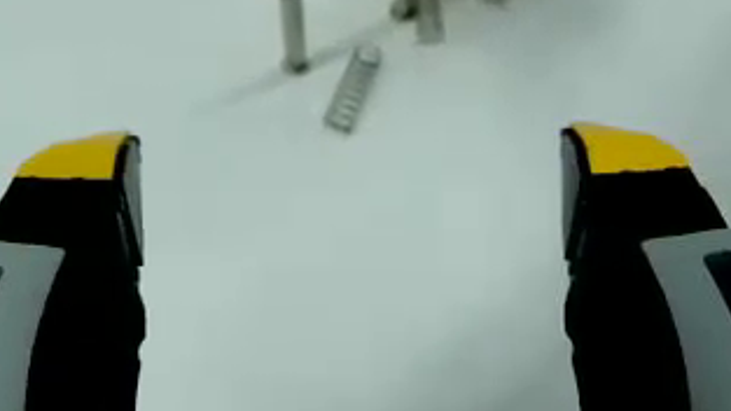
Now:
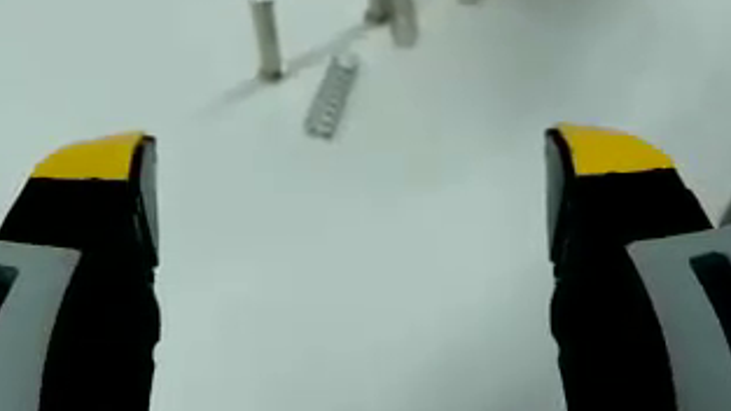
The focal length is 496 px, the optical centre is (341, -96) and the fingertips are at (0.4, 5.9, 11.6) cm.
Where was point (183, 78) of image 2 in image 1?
[198, 70]
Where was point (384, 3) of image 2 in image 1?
out of view
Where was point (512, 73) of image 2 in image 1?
[535, 75]
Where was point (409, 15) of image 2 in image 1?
[435, 12]
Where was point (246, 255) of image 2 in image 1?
[260, 249]
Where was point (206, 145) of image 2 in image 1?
[223, 136]
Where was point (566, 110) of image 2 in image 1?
[584, 111]
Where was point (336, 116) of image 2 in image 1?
[356, 109]
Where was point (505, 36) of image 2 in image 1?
[528, 37]
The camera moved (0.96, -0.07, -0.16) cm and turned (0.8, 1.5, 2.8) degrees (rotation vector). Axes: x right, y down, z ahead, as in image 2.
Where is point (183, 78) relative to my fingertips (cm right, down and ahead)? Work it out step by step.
In image 1: (198, 70)
Lens distortion: too large to triangulate
Estimated depth: about 26.5 cm
Right of the camera: about -9.2 cm
Down from the camera: about 10.1 cm
From the fingertips = (right, down, depth) - fingertips = (-9.2, 10.1, 26.5) - (0.4, 5.9, 11.6) = (-9.6, 4.2, 14.9) cm
Would closing now pinch that exact spot? no
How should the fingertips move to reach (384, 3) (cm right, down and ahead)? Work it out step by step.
In image 1: out of view, so can't triangulate
Estimated depth: about 30.0 cm
Right of the camera = (x - centre x) * depth / focal length = (384 - 341) * 30.0 / 496 = 2.6 cm
Down from the camera = (y - centre y) * depth / focal length = (3 - (-96)) * 30.0 / 496 = 6.0 cm
From the fingertips = (right, down, depth) - fingertips = (2.6, 6.0, 30.0) - (0.4, 5.9, 11.6) = (2.2, 0.1, 18.4) cm
Would closing now pinch that exact spot? no
